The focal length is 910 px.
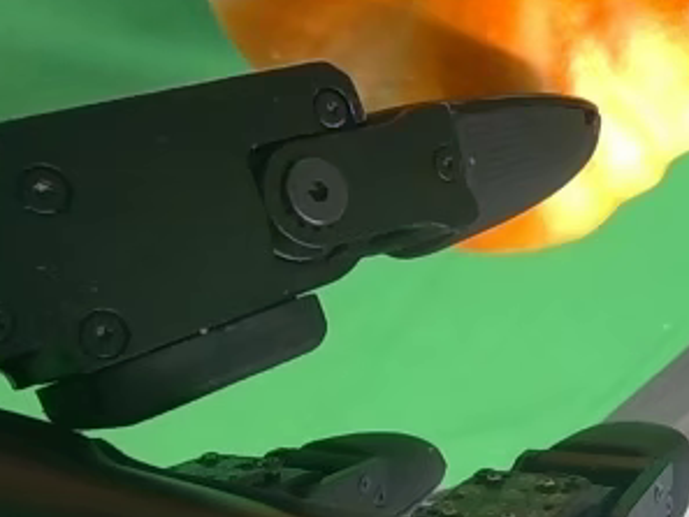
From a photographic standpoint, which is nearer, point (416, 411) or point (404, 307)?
point (404, 307)

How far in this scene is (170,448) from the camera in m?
0.360

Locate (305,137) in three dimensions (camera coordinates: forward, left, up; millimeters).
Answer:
(115, 4, 15)

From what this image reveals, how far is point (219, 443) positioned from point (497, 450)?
0.211 m

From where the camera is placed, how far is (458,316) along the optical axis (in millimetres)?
368

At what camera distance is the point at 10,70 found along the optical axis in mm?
201

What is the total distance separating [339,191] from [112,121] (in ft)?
0.093

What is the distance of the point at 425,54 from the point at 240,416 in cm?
23.4

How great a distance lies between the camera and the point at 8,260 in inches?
3.86

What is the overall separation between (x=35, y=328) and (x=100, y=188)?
16 millimetres

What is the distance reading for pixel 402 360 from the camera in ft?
1.243

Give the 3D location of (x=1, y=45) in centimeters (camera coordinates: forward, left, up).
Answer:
(19.6, 6.7, 4.2)

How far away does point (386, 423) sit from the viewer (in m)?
0.426

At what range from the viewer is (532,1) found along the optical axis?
14.4cm

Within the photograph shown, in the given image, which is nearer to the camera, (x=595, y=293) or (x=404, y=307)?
(x=404, y=307)

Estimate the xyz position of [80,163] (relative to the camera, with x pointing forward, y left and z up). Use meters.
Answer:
(0.102, 0.027, 0.010)

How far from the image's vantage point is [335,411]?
0.394m

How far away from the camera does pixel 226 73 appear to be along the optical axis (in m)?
0.220

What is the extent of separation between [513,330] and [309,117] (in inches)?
11.71
